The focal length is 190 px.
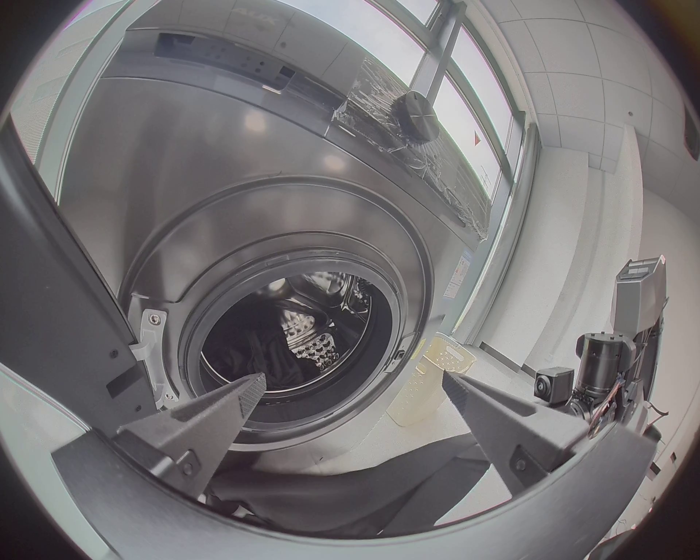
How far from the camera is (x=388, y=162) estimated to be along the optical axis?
0.17m

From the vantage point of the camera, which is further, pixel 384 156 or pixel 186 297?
pixel 384 156

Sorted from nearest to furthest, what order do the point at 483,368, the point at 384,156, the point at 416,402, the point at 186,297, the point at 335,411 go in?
the point at 186,297, the point at 384,156, the point at 335,411, the point at 416,402, the point at 483,368

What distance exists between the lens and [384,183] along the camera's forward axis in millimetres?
180

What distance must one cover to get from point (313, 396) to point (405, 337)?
0.725 ft

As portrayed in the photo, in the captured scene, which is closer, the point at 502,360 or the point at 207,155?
the point at 207,155

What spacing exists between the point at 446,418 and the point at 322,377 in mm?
851

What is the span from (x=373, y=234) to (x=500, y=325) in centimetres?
234.5

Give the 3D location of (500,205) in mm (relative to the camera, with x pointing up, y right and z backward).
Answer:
(758, 1539, -1533)

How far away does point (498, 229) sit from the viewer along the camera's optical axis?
160.0 centimetres

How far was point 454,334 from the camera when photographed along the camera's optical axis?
1.88m

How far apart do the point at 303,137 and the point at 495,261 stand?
2162 mm

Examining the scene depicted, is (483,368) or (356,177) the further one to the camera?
(483,368)

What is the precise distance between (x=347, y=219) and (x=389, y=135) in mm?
94

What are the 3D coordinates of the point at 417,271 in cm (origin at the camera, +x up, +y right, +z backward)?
(1.2, 10.3, -27.5)

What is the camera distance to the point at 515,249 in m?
1.65

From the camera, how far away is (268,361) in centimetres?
37.1

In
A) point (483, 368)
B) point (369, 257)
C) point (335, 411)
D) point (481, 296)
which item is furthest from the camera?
point (481, 296)

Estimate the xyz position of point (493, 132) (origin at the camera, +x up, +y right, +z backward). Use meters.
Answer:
(1.284, 1.252, -1.125)

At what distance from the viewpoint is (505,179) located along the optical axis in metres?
1.47

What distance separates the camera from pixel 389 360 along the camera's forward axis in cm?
33.8

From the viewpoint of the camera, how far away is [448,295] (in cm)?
35.6

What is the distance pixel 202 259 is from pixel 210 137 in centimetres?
9.4
